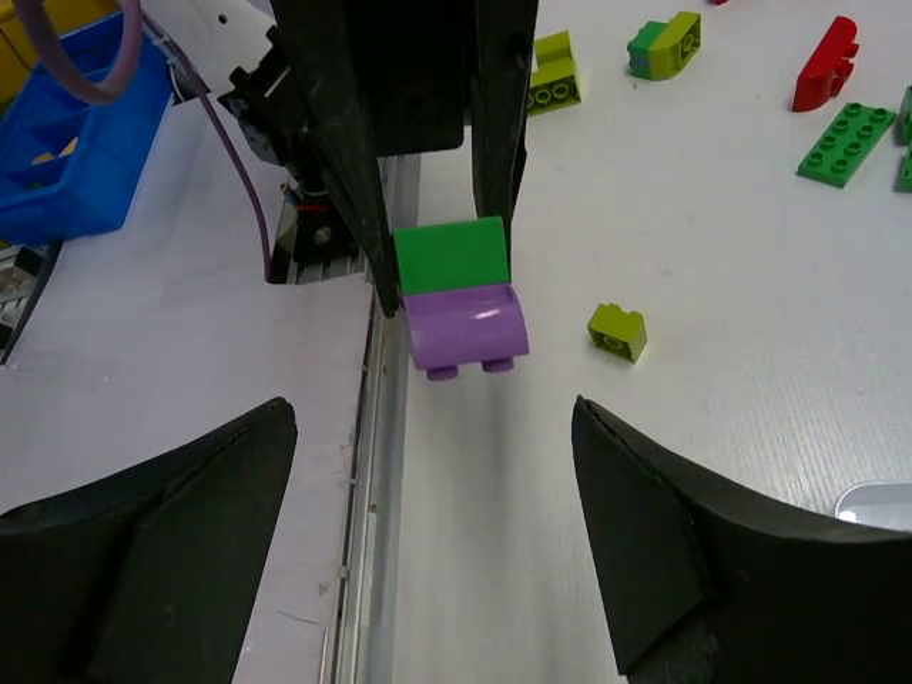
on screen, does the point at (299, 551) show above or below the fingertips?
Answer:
In the picture, the point at (299, 551) is below the fingertips.
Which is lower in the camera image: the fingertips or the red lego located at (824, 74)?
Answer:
In the camera image, the fingertips appear lower than the red lego located at (824, 74).
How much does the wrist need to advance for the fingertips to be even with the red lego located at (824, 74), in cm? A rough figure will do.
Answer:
I'd say 32 centimeters.
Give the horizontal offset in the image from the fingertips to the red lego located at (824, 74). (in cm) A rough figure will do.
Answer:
About 26 centimeters to the right, I think.
